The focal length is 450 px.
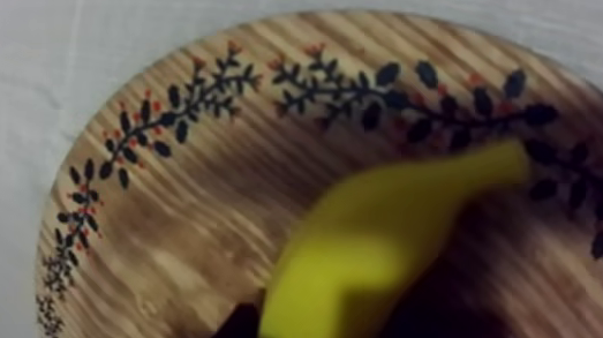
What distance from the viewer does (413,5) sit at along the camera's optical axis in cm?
12.7

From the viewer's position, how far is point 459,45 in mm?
122

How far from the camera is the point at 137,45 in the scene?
172 millimetres

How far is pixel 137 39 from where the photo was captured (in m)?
0.172

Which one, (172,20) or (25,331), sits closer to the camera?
(172,20)

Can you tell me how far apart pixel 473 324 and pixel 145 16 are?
0.170m

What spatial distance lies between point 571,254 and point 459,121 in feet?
0.179

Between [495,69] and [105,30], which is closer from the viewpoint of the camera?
[495,69]

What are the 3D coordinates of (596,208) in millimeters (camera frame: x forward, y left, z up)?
(112, -88, -11)

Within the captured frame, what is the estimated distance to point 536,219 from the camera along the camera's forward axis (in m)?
0.120

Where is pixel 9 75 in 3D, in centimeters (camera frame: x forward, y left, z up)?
(21.5, 16.9, 5.5)

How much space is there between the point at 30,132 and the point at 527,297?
0.245 metres

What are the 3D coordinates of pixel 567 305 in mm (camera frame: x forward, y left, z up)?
(119, -85, -43)

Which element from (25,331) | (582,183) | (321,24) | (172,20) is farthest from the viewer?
(25,331)

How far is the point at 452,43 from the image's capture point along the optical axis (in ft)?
0.401

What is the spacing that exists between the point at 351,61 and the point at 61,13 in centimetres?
15.3

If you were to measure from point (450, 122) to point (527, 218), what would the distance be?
0.037 metres

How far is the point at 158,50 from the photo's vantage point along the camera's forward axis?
0.168m

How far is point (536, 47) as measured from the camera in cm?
11.4

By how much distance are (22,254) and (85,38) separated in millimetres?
144

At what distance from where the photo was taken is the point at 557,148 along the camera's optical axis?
115 millimetres

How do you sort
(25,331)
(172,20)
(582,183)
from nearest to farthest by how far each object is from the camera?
1. (582,183)
2. (172,20)
3. (25,331)

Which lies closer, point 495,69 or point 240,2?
point 495,69
